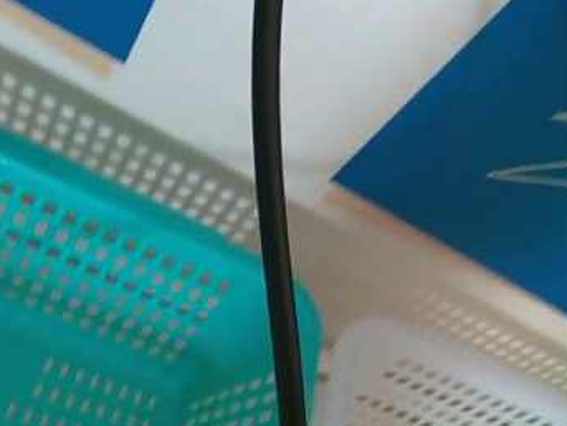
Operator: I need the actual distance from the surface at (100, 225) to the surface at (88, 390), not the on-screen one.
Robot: The distance is about 4.1 inches.
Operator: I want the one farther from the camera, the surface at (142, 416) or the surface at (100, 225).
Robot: The more distant is the surface at (142, 416).
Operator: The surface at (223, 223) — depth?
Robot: Maybe 16.0 inches.
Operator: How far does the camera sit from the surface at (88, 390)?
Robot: Roughly 14.1 inches.
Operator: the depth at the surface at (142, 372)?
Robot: Around 14.8 inches.
